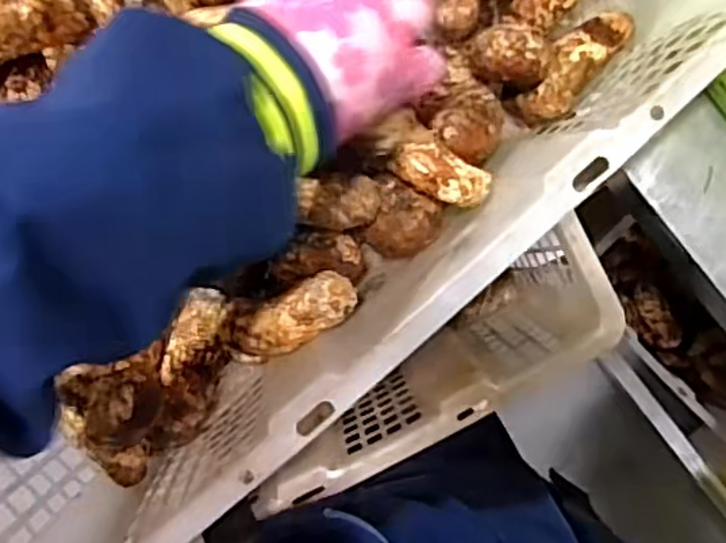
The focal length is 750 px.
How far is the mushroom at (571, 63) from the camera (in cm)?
46.7
